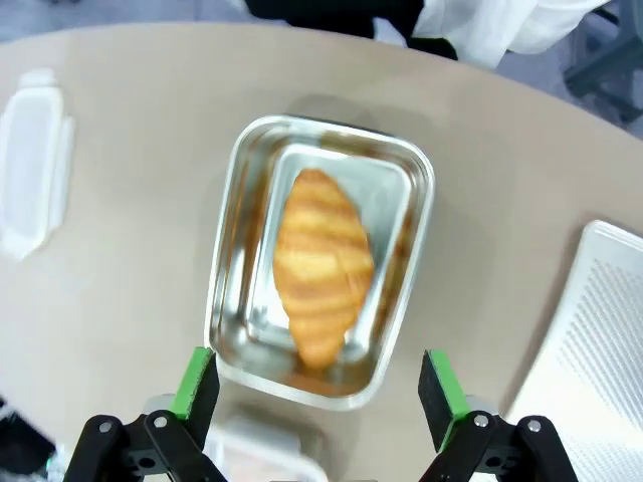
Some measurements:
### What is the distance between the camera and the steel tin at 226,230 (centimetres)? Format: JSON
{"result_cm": 23.6}

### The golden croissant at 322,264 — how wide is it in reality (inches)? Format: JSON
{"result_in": 2.6}

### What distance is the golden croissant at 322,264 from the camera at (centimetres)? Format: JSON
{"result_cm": 23.1}

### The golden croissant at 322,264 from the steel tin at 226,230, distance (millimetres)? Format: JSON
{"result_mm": 67}

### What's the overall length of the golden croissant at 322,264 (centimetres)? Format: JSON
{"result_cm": 12.8}

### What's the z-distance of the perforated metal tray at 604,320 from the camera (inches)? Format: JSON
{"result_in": 9.6}

